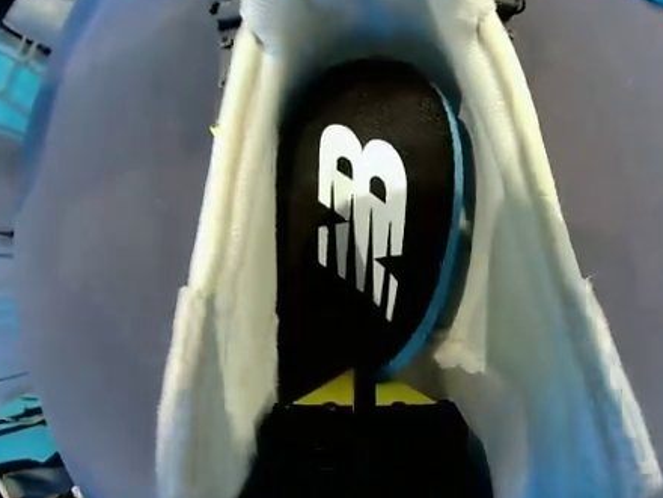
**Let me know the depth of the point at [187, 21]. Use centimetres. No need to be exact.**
Its depth is about 17 centimetres.

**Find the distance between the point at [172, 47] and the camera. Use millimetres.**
About 172 millimetres from the camera.

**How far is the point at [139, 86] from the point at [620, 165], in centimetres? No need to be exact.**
About 31 centimetres apart.

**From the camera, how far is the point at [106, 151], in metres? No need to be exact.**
Close to 0.18 metres.

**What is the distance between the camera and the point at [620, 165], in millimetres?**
The depth is 119 millimetres.

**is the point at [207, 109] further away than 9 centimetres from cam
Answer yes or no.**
Yes

